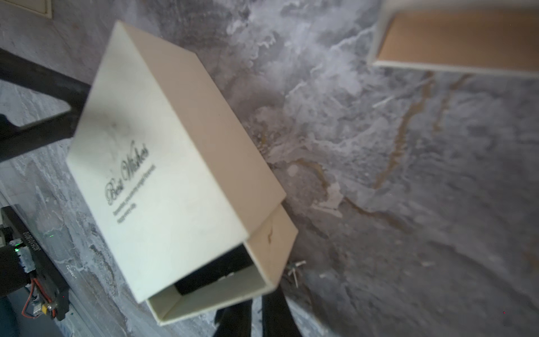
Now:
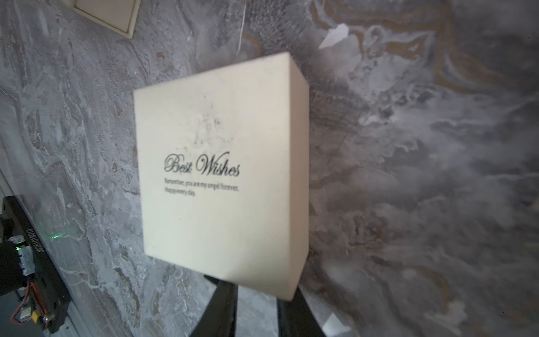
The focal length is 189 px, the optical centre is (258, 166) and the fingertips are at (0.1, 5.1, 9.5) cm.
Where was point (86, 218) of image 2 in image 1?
[61, 207]
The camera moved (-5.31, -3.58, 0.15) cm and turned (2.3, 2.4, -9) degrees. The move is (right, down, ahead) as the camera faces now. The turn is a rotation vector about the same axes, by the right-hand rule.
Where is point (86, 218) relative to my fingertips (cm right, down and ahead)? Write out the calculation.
Same point in image 1: (61, 207)
Lens distortion: small
Corrected for the turn = (61, 207) rotated by (-2.3, -2.4, 9) degrees = (37, 183)
Parallax in x = 37 - 86 = -49 px
Pixels from centre = 37 - 258 = -221 px
Depth = (focal length * move right - pixels from centre * move ahead) / parallax = (189 * (-5.31) - (-221) * 0.15) / (-49) = (-1003.59 - (-33.15)) / (-49) = -970.44 / (-49) = 19.8 cm
Right of the camera: about -18.1 cm
Down from the camera: about 5.1 cm
Offset = (right, down, depth) - fingertips = (-18.1, 5.1, 19.8) - (0.1, 5.1, 9.5) = (-18.2, 0.0, 10.3) cm
Between the fingers? no
